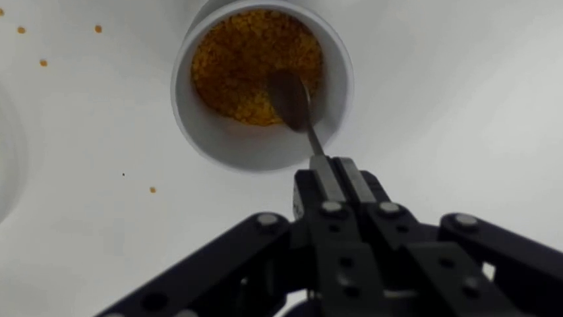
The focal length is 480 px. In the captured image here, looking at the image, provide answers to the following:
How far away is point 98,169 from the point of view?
1.113 feet

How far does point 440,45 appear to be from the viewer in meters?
0.327

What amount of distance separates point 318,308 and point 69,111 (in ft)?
0.901

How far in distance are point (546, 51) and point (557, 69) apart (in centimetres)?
1.7

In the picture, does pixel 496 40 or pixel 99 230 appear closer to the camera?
pixel 496 40

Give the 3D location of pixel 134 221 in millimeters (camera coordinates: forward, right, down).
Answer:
(363, -112, 48)

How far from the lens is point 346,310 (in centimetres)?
8.8

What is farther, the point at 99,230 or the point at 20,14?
the point at 99,230

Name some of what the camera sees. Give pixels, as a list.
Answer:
- metal spoon [290, 99]

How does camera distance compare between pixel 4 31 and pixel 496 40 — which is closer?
pixel 4 31

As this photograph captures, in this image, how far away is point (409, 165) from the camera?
0.368 meters

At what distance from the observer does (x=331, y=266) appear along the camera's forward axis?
0.330 feet

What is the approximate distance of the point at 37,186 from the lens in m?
0.341

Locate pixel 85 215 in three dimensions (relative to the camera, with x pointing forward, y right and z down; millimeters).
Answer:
(356, -148, 43)

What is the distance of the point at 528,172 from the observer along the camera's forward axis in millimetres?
383

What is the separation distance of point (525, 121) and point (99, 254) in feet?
1.103

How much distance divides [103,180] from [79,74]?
0.081 m

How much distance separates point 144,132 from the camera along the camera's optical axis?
330 mm
